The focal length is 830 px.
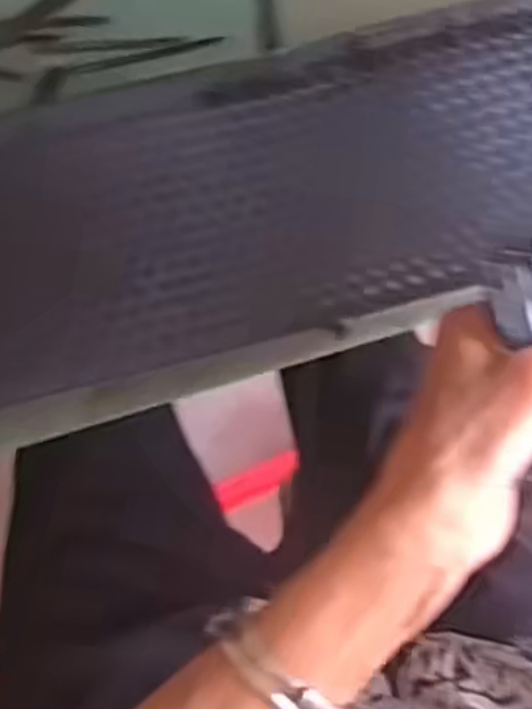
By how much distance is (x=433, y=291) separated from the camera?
428 millimetres

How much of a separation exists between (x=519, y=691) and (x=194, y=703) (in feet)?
0.690

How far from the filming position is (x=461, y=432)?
1.051ft

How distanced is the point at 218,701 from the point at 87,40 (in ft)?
1.234

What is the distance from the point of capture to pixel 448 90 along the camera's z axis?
41.9 cm

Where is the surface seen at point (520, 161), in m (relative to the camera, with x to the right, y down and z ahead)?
(0.134, -0.103, 0.424)

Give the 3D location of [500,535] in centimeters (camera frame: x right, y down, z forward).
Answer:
(9.2, 6.6, 34.0)

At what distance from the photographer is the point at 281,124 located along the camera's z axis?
0.425 meters

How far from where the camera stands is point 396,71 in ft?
1.371

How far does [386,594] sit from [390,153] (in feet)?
0.731

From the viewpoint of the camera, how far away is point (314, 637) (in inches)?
13.03

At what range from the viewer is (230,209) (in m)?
0.433

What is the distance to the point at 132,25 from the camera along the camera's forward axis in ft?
1.665

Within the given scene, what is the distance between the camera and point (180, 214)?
42.4 centimetres

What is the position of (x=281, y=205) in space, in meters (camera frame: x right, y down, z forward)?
(0.009, -0.082, 0.440)

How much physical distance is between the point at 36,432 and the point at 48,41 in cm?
23.7
